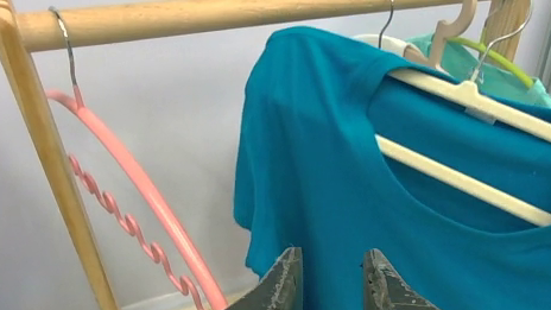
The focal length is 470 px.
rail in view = Yes.
